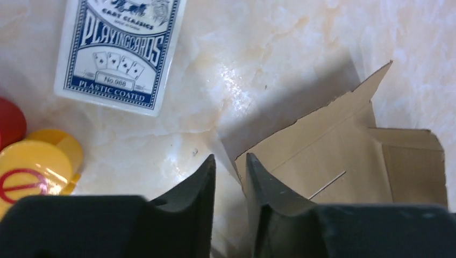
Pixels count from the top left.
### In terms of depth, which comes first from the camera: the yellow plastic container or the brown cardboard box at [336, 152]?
The closer one is the yellow plastic container.

